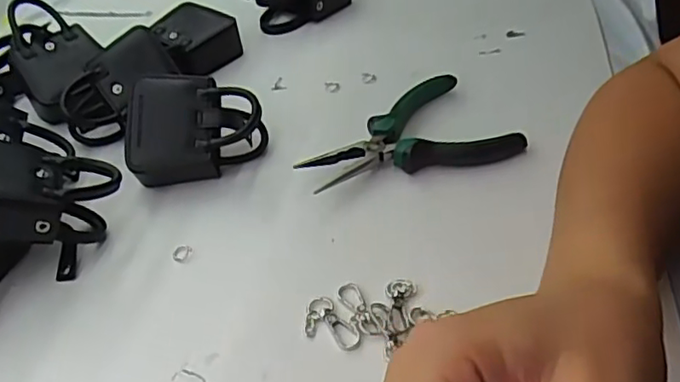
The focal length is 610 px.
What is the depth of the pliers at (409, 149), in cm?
45.1
